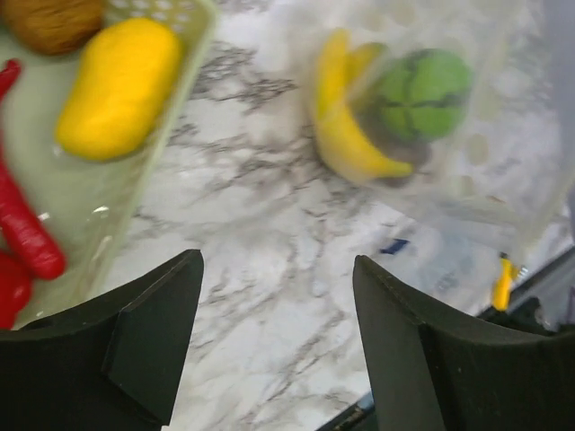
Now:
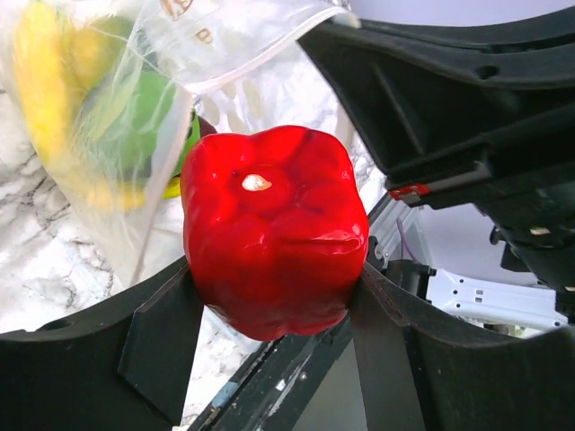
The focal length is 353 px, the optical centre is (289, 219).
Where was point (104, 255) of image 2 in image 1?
[322, 228]
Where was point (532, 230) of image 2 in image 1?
out of view
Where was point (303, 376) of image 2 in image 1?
hidden
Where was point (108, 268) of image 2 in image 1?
[321, 239]
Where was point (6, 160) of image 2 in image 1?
[284, 135]
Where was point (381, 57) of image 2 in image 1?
out of view
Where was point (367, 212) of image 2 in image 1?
[534, 271]
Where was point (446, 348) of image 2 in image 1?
on the gripper
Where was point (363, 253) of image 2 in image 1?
moved
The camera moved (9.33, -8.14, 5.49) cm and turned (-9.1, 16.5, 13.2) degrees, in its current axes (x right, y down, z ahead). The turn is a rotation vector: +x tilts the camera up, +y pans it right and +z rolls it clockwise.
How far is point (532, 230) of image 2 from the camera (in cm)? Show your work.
Match in image 1: out of view, so can't triangulate
Depth ≈ 17.1 cm
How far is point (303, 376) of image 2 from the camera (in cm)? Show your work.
Match in image 1: hidden, so can't triangulate
Depth ≈ 53.3 cm
